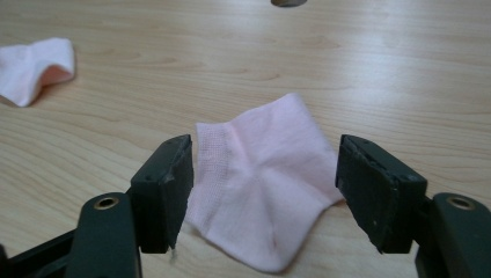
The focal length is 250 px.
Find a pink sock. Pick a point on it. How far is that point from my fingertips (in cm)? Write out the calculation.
Where the fingertips would meet: pixel (264, 153), depth ~ 11.2 cm
Pink sock: pixel (264, 189), depth ~ 16.5 cm
Ahead = object depth - fingertip depth = 16.5 - 11.2 = 5.3 cm
Right of the fingertips ~ 0.4 cm
Down from the fingertips ~ 2.7 cm
Distance = sqrt(ahead**2 + right**2 + down**2) = sqrt(5.3**2 + 0.4**2 + 2.7**2) = 6.0 cm
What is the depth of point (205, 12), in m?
0.344
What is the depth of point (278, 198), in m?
0.160
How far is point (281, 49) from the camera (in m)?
0.266
